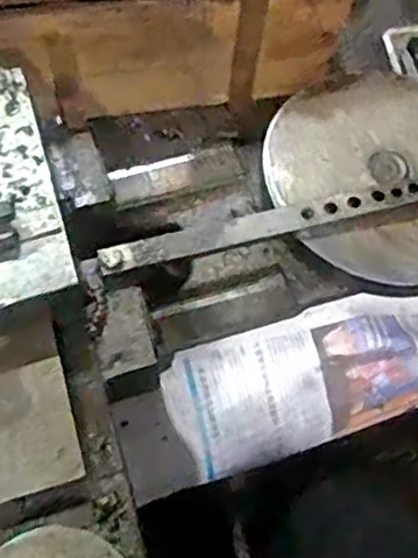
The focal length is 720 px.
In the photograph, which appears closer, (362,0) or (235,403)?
(235,403)

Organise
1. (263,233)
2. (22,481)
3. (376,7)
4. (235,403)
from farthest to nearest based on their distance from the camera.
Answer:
1. (376,7)
2. (235,403)
3. (263,233)
4. (22,481)

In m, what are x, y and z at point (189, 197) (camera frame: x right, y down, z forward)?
(-0.016, -0.067, 0.576)

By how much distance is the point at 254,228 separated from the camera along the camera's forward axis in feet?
1.679

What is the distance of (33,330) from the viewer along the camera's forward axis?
0.466m

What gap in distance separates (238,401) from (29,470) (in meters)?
0.206

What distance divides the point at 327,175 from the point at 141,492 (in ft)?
0.986

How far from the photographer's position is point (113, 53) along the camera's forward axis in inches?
24.87

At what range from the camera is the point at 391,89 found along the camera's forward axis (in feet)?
1.901

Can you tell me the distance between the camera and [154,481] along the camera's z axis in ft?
2.005

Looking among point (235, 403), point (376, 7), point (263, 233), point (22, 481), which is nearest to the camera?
point (22, 481)

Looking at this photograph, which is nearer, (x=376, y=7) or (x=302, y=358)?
(x=302, y=358)

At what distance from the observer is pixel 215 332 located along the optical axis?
1.679 ft

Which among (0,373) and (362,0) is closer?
(0,373)

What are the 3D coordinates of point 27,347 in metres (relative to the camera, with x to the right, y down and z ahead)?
(-0.116, 0.043, 0.463)

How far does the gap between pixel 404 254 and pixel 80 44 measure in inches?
12.82

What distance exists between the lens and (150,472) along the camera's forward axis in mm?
609

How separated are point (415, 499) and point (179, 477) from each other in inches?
34.53

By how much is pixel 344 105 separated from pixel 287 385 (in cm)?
23.0

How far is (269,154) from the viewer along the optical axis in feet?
1.798

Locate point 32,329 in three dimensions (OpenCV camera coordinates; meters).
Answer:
(-0.114, 0.031, 0.466)

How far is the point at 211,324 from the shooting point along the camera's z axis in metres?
0.511

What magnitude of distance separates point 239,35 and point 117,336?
1.025ft
